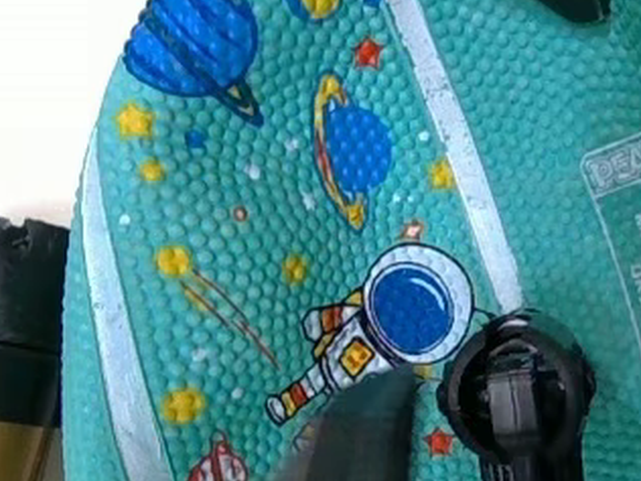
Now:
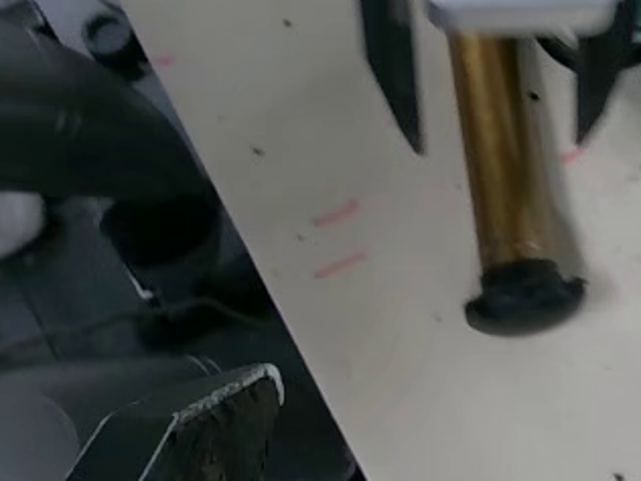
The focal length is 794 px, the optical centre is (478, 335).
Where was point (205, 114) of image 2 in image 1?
out of view
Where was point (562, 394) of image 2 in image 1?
out of view
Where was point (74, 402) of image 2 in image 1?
out of view
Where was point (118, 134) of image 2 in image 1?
out of view
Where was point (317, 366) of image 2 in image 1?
out of view
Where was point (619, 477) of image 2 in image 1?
out of view
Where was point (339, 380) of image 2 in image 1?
out of view
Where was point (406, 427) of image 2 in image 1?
out of view
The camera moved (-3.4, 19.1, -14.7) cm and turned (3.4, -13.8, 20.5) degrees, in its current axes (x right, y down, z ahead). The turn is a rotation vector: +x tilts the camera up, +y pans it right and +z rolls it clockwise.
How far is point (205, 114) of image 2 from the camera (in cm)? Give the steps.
In image 1: out of view, so can't triangulate
Depth by eye ≈ 31.9 cm
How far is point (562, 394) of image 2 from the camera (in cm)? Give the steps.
In image 1: out of view, so can't triangulate
Depth by eye ≈ 30.7 cm
